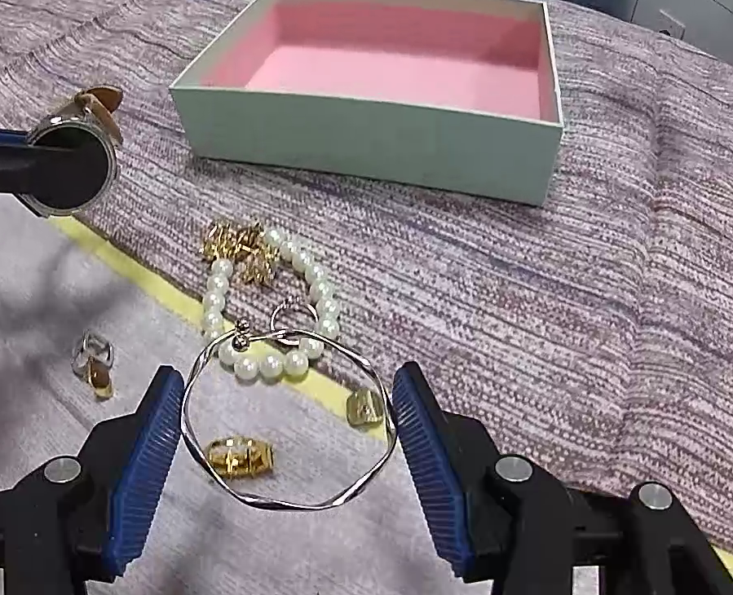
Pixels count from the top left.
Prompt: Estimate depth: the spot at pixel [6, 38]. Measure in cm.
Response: approximately 34.9 centimeters

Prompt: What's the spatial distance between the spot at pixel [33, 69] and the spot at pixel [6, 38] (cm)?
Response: approximately 10.1 centimeters

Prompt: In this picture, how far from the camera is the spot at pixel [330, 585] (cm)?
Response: approximately 13.2 centimeters

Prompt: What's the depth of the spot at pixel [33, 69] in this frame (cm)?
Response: approximately 32.0 centimeters

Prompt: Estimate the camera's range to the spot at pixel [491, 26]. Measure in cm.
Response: approximately 29.7 centimeters

